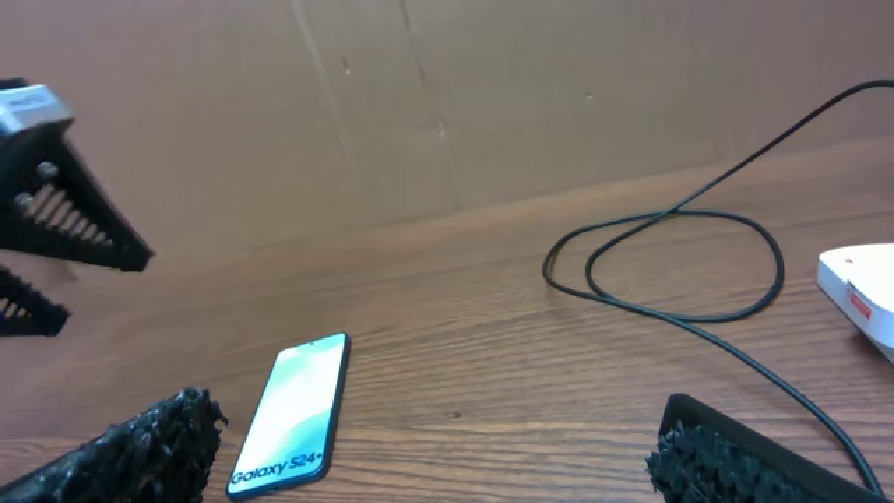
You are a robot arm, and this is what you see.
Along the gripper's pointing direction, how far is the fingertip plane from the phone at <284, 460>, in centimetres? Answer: Still 16.1 cm.
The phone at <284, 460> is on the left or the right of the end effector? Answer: Left, as far as I can tell.
